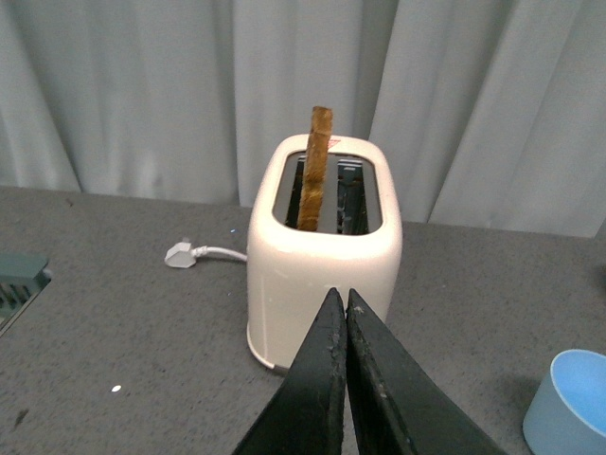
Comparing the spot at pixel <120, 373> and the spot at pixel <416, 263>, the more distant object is the spot at pixel <416, 263>.
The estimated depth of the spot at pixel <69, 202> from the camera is 60.8 cm.
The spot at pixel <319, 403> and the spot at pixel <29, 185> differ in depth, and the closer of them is the spot at pixel <319, 403>.
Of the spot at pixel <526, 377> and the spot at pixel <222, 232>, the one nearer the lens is the spot at pixel <526, 377>.
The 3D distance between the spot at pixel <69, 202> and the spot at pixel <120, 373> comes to 36.6 cm.
